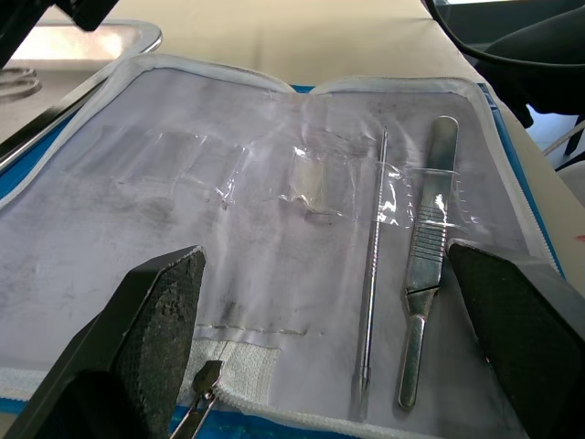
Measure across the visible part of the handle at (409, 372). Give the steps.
Real span ≈ 2.3 cm
Edge pixels: (405, 408), (418, 314)
Span in pixels = √((418 − 405)² + (408 − 314)²) = 95 px
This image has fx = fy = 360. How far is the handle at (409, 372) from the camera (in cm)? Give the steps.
Depth = focal length × real span / span in pixels = 360 × 2.3 / 95 = 8.7 cm
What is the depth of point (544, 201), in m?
0.117
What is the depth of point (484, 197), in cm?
11.6
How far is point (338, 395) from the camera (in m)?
0.080
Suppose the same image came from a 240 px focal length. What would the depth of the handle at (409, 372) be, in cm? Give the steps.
Depth = focal length × real span / span in pixels = 240 × 2.3 / 95 = 5.8 cm
